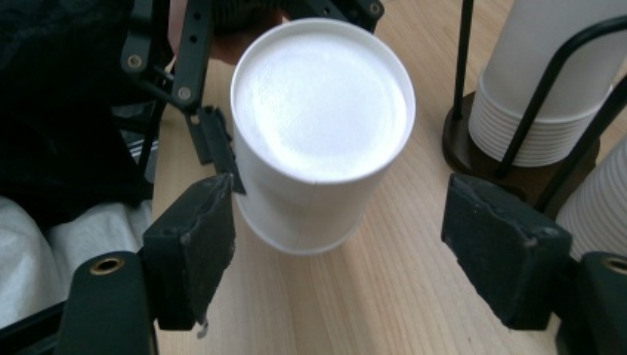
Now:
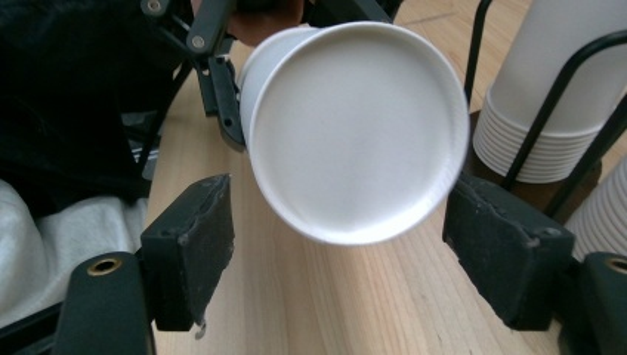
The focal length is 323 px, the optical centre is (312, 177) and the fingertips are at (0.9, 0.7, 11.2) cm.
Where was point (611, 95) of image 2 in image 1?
[607, 77]
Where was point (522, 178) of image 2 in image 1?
[518, 162]
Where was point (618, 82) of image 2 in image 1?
[615, 63]
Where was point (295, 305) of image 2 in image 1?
[299, 302]
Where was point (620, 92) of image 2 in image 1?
[617, 72]
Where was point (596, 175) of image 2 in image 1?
[594, 156]
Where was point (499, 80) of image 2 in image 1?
[489, 68]
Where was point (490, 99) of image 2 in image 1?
[482, 85]
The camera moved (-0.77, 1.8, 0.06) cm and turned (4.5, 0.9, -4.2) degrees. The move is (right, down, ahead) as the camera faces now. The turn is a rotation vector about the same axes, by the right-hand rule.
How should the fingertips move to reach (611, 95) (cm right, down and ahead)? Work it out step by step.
Same point in image 1: (607, 77)
Lens distortion: small
Corrected for the turn = (607, 77) rotated by (-4.5, -0.9, 4.2) degrees = (598, 126)
Shift in y = 126 − 95 = 31 px
Pixels from centre = 126 − 177 = -51 px
Depth = (focal length × move down − pixels from centre × move ahead) / shift = (323 × 1.8 − (-51) × 0.06) / 31 = (581.4 − (-3.06)) / 31 = 584.46 / 31 = 18.9 cm
Right of the camera ≈ 17.7 cm
Down from the camera ≈ -4.8 cm
From the fingertips = (right, down, depth) − fingertips = (17.7, -4.8, 18.9) − (0.9, 0.7, 11.2) = (16.8, -5.5, 7.7) cm
If I closed now, would that point be between the fingertips? no
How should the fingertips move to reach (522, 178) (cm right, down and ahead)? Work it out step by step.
Same point in image 1: (518, 162)
Lens distortion: small
Corrected for the turn = (518, 162) rotated by (-4.5, -0.9, 4.2) degrees = (511, 202)
Shift in y = 202 − 178 = 24 px
Pixels from centre = 202 − 177 = 25 px
Depth = (focal length × move down − pixels from centre × move ahead) / shift = (323 × 1.8 − 25 × 0.06) / 24 = (581.4 − 1.5) / 24 = 579.9 / 24 = 24.2 cm
Right of the camera ≈ 15.9 cm
Down from the camera ≈ 0.1 cm
From the fingertips = (right, down, depth) − fingertips = (15.9, 0.1, 24.2) − (0.9, 0.7, 11.2) = (15.0, -0.6, 13.0) cm
If I closed now, would that point be between the fingertips? no
